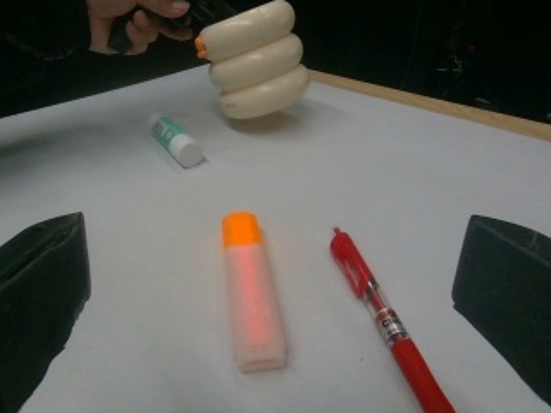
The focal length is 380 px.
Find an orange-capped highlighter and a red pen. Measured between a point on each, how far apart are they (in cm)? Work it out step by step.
Orange-capped highlighter: pixel (259, 341), depth ≈ 18.3 cm
Red pen: pixel (346, 257), depth ≈ 23.4 cm
Difference across the image ≈ 6.8 cm
Depth difference = 23.4 - 18.3 = 5.1 cm
Distance = √(difference across the image² + depth difference²) = √(6.8² + 5.1²) = 8.5 cm
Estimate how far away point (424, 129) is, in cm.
39.5
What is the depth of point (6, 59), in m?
0.345
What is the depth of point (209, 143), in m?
0.402
